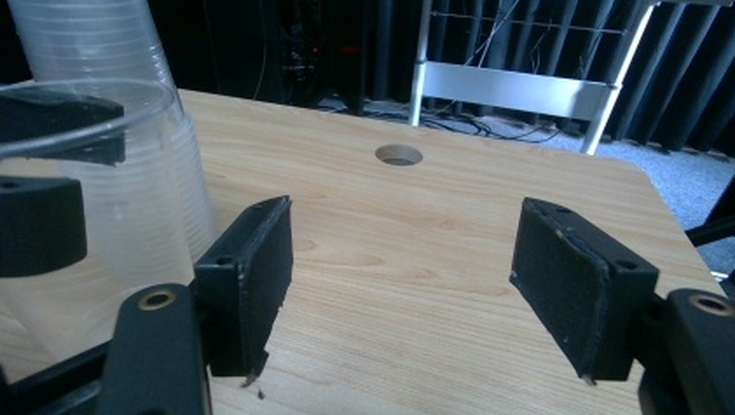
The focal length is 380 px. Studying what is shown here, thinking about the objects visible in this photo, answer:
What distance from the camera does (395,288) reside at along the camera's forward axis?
0.796 feet

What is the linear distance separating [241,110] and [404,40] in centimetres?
179.2

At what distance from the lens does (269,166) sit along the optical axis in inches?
14.44

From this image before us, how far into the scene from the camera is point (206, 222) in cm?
24.3

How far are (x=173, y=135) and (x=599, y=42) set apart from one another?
201.1cm

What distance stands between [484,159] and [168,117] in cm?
30.5

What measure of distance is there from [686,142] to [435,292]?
89.05 inches

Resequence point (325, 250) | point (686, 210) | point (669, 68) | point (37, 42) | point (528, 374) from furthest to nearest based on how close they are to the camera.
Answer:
point (669, 68), point (686, 210), point (325, 250), point (528, 374), point (37, 42)

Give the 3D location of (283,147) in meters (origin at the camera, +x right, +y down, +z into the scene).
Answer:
(-0.089, -0.064, 0.404)

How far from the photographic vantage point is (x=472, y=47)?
184.8 centimetres

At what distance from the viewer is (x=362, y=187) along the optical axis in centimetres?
34.3

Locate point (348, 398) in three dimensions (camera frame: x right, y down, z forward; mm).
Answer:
(-9, 92, 182)

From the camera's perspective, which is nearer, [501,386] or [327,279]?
[501,386]

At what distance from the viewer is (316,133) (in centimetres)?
43.6

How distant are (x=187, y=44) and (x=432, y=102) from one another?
125.1 cm

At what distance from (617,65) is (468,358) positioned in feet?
5.085

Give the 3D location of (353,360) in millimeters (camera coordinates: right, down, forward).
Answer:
(-7, 80, 199)

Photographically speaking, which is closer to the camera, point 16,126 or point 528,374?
point 16,126

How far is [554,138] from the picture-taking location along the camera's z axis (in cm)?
191.1

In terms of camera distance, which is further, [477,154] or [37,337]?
[477,154]

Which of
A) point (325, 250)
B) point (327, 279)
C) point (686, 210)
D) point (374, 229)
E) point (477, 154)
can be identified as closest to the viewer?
point (327, 279)

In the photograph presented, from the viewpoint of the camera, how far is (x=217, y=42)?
1.446m

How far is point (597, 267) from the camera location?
0.223ft
